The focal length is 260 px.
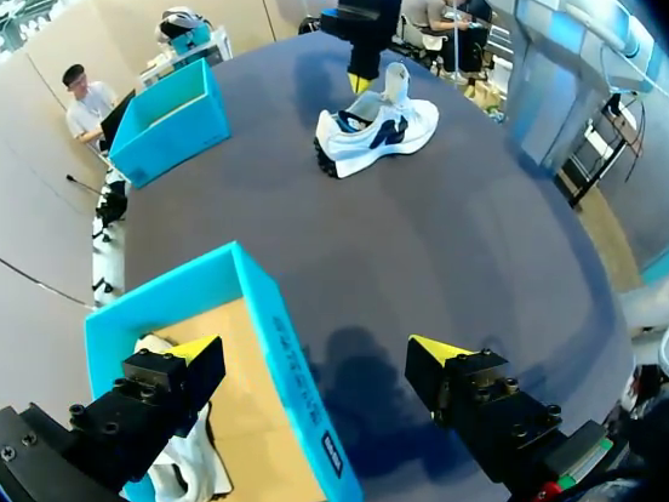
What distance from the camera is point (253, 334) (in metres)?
0.356

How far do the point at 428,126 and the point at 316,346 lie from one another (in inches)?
17.93

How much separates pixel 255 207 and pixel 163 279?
24.0cm

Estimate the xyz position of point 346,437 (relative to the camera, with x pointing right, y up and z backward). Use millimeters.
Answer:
(21, -258, -287)

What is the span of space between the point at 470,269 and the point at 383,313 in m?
0.160

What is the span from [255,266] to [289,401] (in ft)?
0.559

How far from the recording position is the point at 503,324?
327 millimetres

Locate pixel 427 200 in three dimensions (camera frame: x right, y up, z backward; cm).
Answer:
(16.6, 8.8, -43.0)

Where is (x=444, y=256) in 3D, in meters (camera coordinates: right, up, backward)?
(0.176, -0.010, -0.385)

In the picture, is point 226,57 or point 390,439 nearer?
point 390,439

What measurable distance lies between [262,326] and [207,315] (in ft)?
0.666

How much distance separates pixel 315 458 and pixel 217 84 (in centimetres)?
98.9

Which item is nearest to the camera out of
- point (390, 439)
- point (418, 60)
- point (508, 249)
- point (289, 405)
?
point (289, 405)

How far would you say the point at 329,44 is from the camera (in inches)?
30.93

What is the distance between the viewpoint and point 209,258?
26.2 centimetres

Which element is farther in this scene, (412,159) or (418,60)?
(418,60)

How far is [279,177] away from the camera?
19.05 inches

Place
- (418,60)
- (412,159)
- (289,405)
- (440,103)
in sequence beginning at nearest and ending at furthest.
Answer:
1. (289,405)
2. (412,159)
3. (440,103)
4. (418,60)

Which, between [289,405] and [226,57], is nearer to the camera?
[289,405]

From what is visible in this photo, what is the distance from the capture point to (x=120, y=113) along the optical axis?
1088 mm

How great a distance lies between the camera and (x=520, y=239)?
14.97 inches

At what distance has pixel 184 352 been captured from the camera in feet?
0.234

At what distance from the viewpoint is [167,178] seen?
0.531 meters
